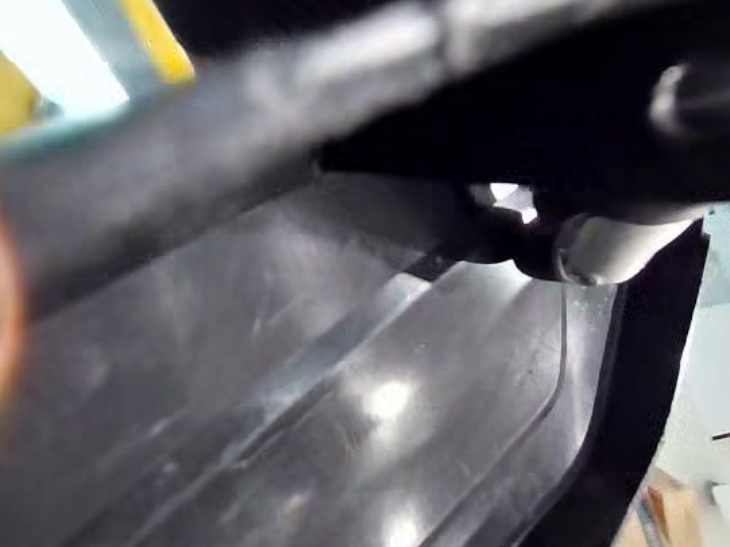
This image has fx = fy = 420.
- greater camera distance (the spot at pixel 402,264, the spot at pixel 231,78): the spot at pixel 402,264
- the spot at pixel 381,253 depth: 0.098 metres
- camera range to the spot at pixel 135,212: 0.064 metres
